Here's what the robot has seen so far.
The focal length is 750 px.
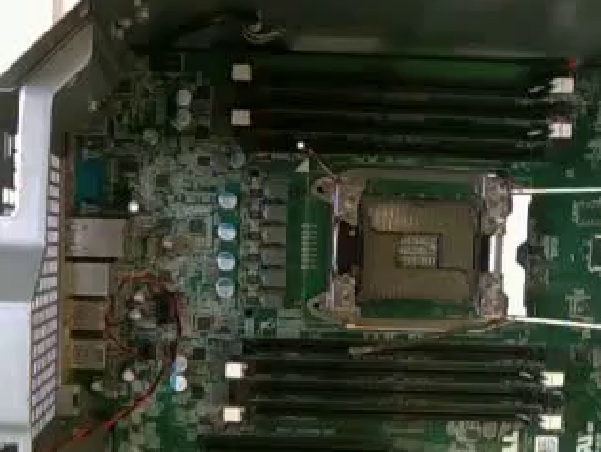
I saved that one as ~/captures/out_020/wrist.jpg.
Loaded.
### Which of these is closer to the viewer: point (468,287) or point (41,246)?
point (41,246)

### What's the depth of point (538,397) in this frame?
approx. 36.0 cm

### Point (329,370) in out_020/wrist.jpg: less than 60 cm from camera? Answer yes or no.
yes

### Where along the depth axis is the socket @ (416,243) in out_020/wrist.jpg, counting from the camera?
approx. 36.3 cm

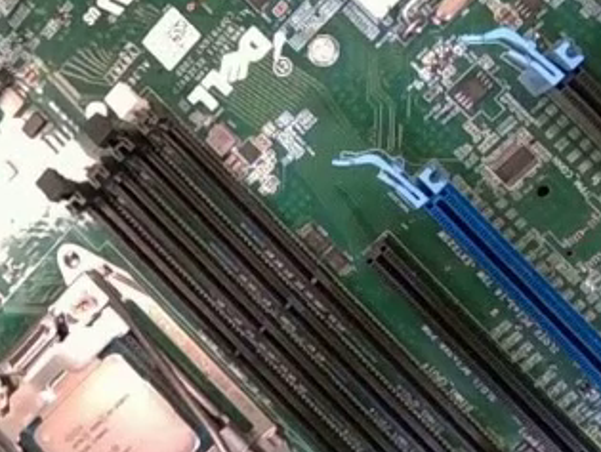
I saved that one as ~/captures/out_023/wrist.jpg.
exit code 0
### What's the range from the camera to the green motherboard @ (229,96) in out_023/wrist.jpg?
approx. 20.7 cm

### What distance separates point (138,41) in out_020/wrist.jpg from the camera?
approx. 33.7 cm

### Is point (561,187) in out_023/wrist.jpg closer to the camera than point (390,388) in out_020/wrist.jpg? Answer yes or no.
yes

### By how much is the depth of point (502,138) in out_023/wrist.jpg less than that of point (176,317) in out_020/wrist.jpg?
15.2 cm

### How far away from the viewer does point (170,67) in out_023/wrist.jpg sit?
approx. 20.7 cm

